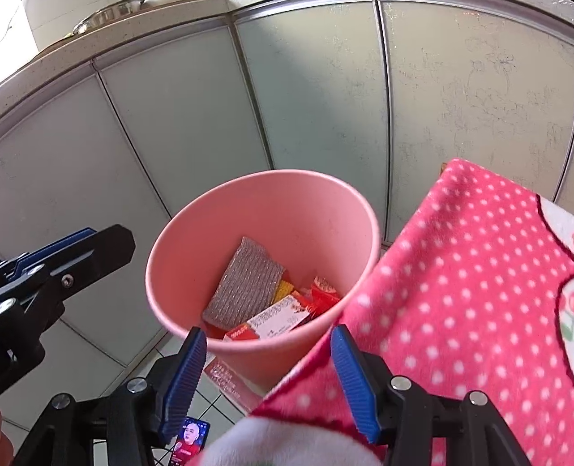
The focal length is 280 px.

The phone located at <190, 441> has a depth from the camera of 48.0 cm.
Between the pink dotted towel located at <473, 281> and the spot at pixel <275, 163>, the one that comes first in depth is the pink dotted towel located at <473, 281>.
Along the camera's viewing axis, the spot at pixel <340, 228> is 31.1 cm out.
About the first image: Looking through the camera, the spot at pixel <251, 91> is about 68.1 cm away.
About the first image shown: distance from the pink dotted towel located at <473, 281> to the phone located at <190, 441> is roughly 66.0 cm
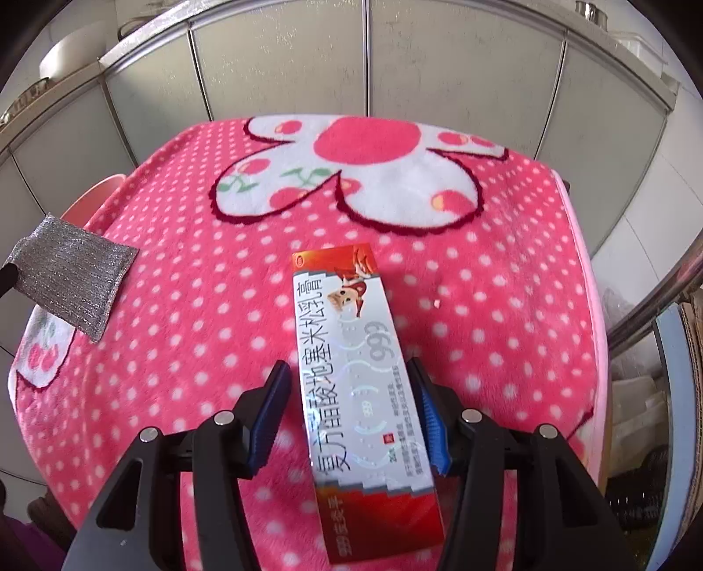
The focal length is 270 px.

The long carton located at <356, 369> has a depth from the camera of 9.4 cm.
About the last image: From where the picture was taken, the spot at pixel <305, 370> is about 9.5 cm away.
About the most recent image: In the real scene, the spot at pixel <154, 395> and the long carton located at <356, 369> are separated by 11.1 cm, point to point.
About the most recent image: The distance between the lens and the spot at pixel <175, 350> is 12.6 cm.
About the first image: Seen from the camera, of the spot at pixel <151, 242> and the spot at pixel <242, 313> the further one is the spot at pixel <151, 242>.
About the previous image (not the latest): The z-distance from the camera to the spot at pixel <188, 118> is 56.4 cm.
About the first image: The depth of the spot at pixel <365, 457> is 10.4 cm.
